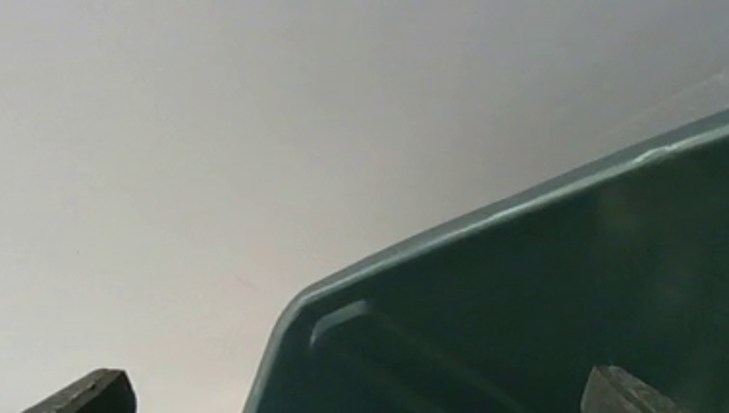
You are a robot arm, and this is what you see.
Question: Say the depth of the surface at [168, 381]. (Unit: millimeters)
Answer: 643 millimeters from the camera.

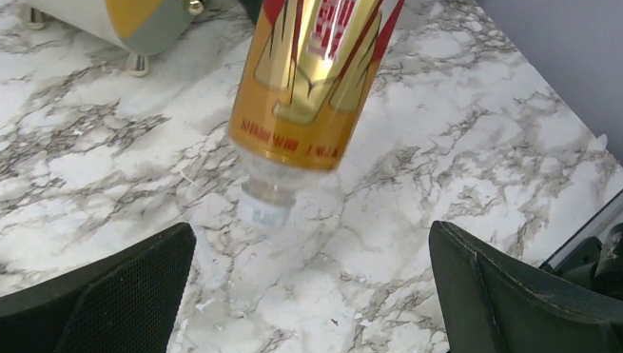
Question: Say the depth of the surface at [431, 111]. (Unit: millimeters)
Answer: 566 millimeters from the camera.

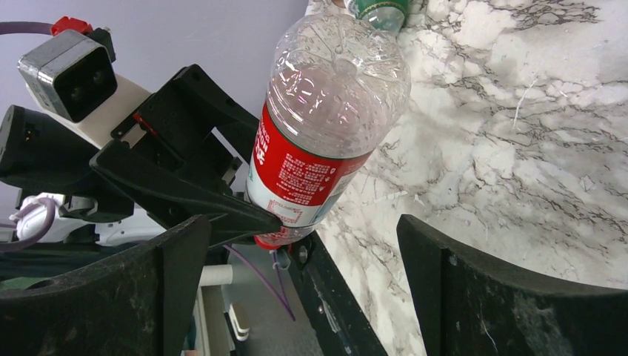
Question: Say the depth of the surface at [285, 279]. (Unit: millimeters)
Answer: 646 millimeters from the camera.

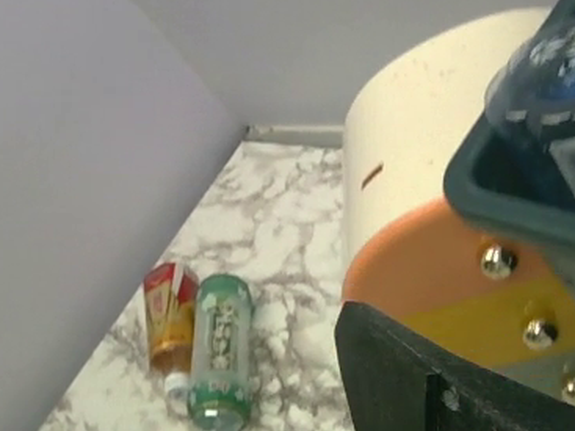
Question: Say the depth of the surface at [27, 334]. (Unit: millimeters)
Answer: 912 millimeters from the camera.

